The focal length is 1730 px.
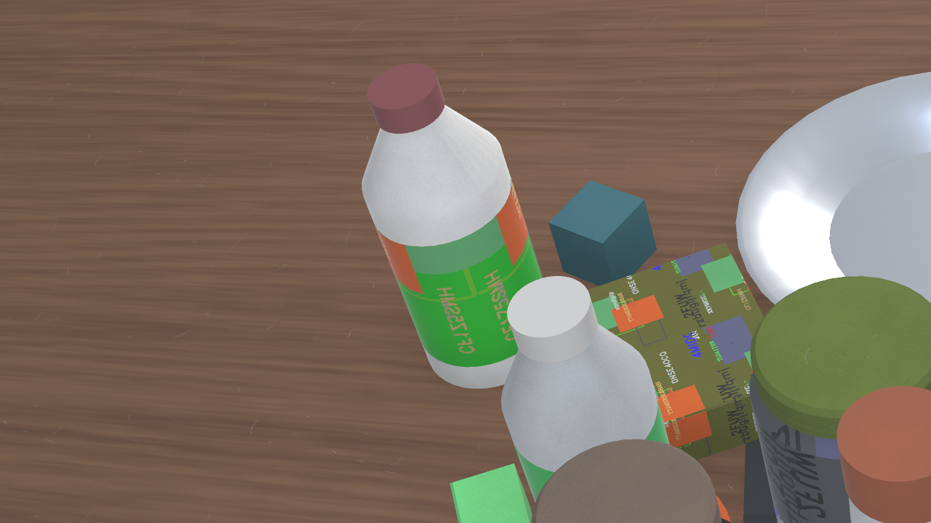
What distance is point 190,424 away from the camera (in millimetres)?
822

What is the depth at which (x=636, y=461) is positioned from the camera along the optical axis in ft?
1.834

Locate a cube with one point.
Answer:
(602, 234)

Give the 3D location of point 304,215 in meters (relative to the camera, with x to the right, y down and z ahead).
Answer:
(-0.085, -0.024, 0.915)

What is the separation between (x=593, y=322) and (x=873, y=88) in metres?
0.296

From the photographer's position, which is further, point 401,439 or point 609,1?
point 609,1

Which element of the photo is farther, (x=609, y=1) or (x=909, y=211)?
(x=609, y=1)

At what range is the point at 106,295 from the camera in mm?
909

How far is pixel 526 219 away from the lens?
0.867m

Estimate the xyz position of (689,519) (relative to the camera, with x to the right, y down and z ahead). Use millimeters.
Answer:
(70, 80, 537)

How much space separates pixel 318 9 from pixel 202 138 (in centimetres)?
12.4

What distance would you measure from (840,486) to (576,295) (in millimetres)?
112

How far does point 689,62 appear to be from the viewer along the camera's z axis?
0.925 metres

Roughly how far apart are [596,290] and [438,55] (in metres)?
0.265

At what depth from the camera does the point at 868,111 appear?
2.728 ft

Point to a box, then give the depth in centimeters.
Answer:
(691, 344), 73.3 centimeters

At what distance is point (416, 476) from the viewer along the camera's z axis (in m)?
0.762

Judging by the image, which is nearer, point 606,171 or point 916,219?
point 916,219

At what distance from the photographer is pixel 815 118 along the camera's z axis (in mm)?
832
